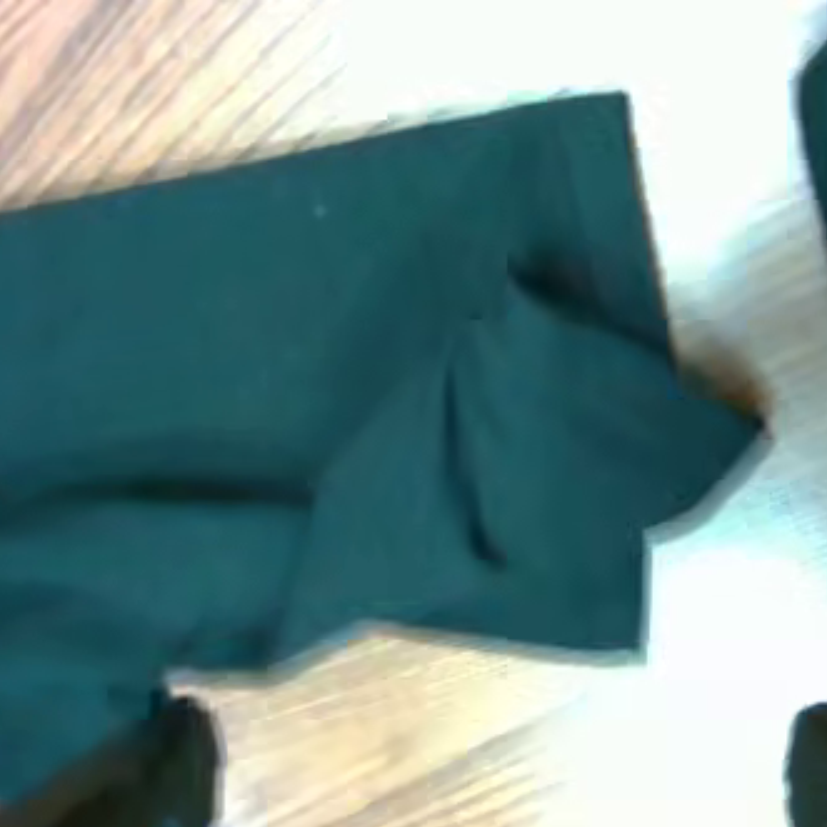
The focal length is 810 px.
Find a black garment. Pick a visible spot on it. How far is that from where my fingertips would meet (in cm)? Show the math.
Where the fingertips would meet: pixel (498, 744), depth ≈ 9.5 cm
Black garment: pixel (148, 428), depth ≈ 29.8 cm
Ahead = object depth − fingertip depth = 29.8 − 9.5 = 20.3 cm
Right of the fingertips ≈ -12.9 cm
Down from the fingertips ≈ -4.1 cm
Total distance = √(ahead² + right² + down²) = √(20.3² + (-12.9)² + (-4.1)²) = 24.4 cm
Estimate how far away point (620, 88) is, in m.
0.222
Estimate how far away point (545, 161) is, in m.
0.232
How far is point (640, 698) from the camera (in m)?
0.284
